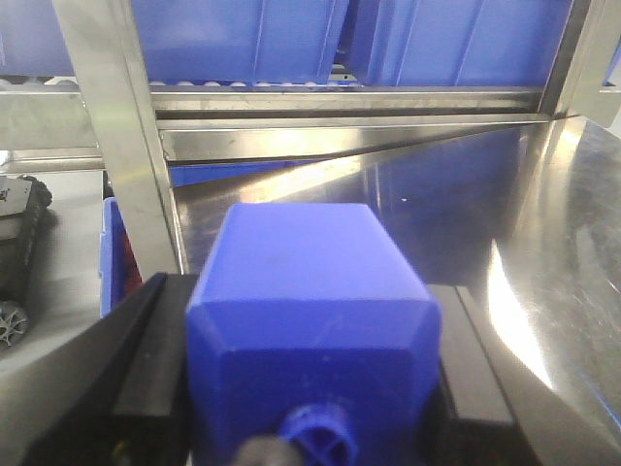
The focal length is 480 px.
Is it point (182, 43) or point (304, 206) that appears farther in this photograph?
point (182, 43)

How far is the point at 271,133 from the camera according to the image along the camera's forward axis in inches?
22.87

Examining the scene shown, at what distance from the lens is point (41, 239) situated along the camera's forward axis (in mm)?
1485

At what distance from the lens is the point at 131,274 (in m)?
0.91

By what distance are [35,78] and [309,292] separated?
0.56 m

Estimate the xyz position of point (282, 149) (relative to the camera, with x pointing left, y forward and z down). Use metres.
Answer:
(0.018, 0.599, -0.077)

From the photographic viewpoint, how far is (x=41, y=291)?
1.33m

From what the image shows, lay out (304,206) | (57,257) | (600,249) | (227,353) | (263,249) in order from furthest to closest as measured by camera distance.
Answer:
1. (57,257)
2. (600,249)
3. (304,206)
4. (263,249)
5. (227,353)

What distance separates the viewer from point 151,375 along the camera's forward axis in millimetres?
84

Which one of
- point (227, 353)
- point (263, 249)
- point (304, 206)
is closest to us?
point (227, 353)

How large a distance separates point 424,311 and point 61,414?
0.05 m

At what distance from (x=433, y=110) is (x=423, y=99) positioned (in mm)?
24

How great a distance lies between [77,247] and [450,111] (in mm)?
1194

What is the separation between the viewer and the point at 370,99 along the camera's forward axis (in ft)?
2.11

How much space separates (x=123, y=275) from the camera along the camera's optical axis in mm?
888

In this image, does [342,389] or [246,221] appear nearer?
[342,389]

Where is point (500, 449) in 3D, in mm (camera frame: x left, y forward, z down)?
(-29, 70, 34)

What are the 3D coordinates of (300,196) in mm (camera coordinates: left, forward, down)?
(-3, 556, -18)

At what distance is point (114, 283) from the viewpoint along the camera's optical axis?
2.654 feet

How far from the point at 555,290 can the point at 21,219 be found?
4.455 feet

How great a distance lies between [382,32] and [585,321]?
1.372 feet

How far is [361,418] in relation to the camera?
0.258ft

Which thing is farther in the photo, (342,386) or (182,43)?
(182,43)
